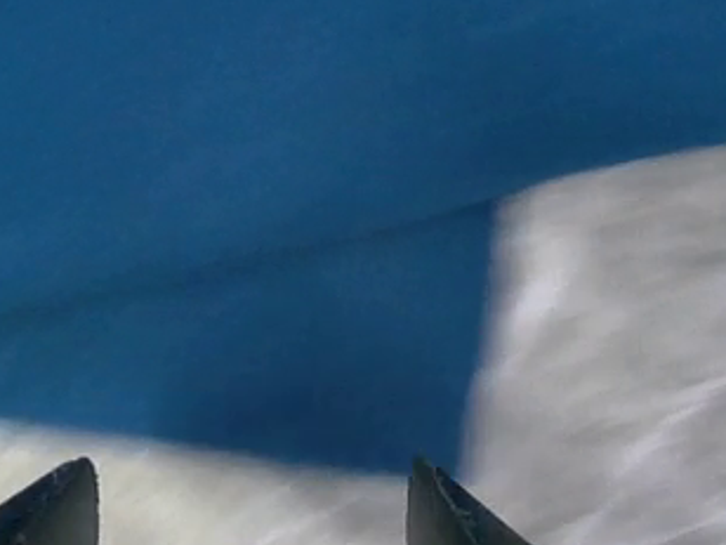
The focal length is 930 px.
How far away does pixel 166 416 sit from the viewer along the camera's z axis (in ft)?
0.550

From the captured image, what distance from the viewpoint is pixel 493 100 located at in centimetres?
13.4

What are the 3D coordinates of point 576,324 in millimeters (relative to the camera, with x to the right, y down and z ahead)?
(35, 9, 159)

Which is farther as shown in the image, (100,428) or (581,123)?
(100,428)

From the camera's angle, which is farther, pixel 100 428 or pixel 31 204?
pixel 100 428

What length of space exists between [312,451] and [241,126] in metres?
0.065

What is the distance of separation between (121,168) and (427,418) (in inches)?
2.73

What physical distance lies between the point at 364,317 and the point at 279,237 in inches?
0.81

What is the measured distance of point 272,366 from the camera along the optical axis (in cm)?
16.0

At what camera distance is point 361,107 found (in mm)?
135

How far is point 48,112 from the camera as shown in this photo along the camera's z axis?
0.140m

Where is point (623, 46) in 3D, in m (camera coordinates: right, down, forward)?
(0.034, -0.030, 0.130)

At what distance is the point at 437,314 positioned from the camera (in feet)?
0.512

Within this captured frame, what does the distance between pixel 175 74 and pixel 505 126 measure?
48 mm

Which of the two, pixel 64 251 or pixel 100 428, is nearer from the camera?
pixel 64 251

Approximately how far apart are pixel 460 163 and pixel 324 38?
2.7cm

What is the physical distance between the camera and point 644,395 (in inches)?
6.50

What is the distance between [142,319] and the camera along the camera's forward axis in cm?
15.5

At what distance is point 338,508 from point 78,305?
0.065 m

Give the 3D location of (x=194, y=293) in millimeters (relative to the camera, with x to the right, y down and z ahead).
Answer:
(-28, 4, 152)

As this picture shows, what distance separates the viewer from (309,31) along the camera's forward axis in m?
0.131
